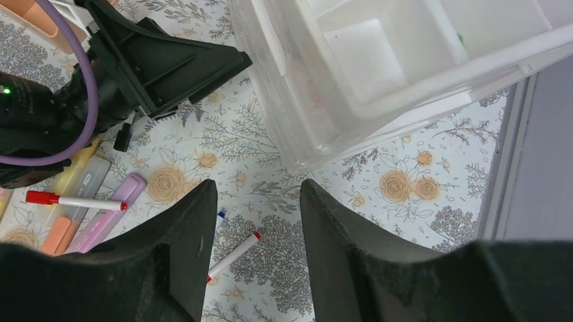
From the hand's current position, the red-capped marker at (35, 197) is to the left.
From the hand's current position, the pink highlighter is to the left.
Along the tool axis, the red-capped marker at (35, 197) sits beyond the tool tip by 0.100 meters.
